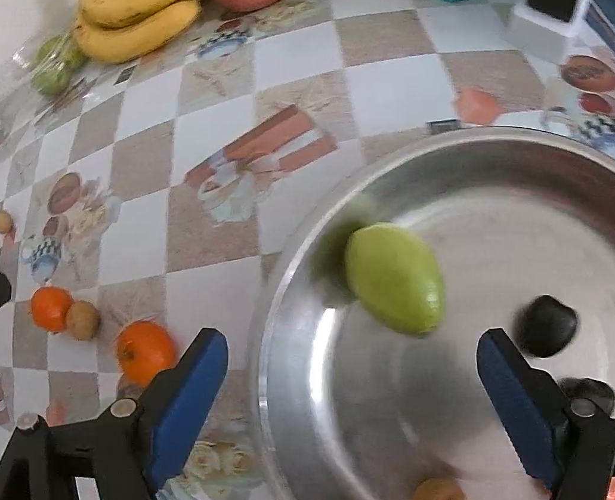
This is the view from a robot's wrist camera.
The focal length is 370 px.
Question: From where this photo was taken, how far away is point x=179, y=381? Use mm. Digits only.
Answer: 86

Question: In the actual world, point x=347, y=219 is how far from point x=330, y=384? Use mm. Digits only.
Answer: 79

Question: distance from camera to point x=330, y=384? Use mm. Digits only.
Answer: 167

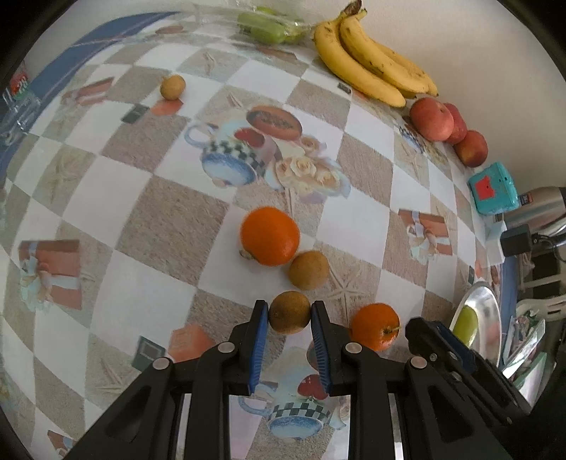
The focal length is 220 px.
Question: From where this photo was taken, how far away is point x=442, y=334? Use mm. Digits only.
Answer: 129

Question: In the actual world, point x=458, y=241 is how far from point x=131, y=143? Use mm. Digits only.
Answer: 373

Question: distance from camera to point x=458, y=241? Use mm. Digits only.
Answer: 222

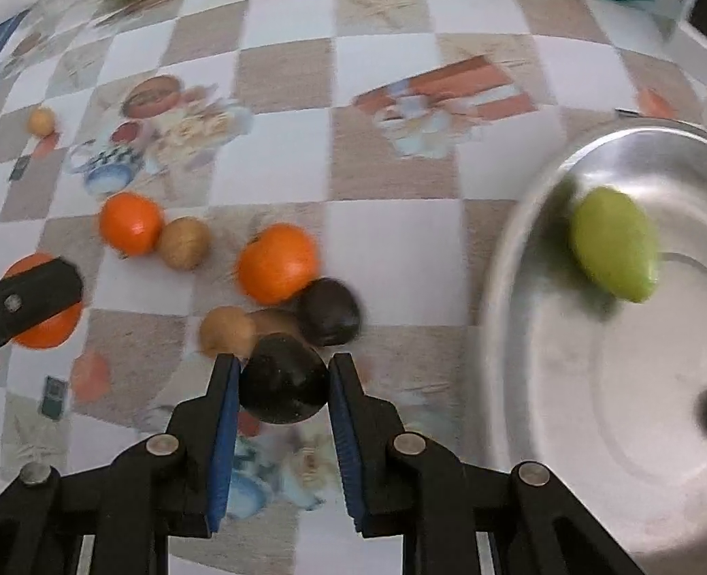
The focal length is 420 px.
Question: From where this photo was taken, how far away is point x=207, y=574? Use mm. Digits only.
Answer: 152

Question: In the actual world, point x=463, y=19 is how far from point x=207, y=574? Use mm. Digits only.
Answer: 344

Question: distance from camera to point x=381, y=105? Use mm. Digits only.
Answer: 214

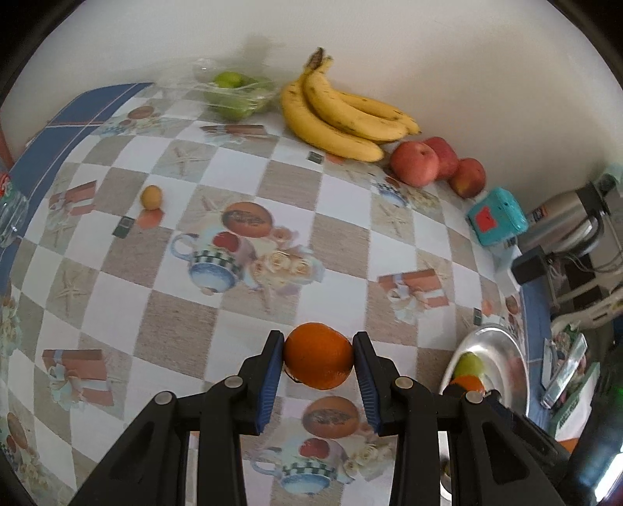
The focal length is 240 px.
Question: From where this photo was taken, how far away is point x=444, y=259? Use mm. Digits only.
Answer: 285

Question: In the actual world, point x=376, y=131 is how far from point x=444, y=259? Use mm. Digits only.
Answer: 191

Question: distance from camera to point x=287, y=276? Use mm. Digits only.
Answer: 213

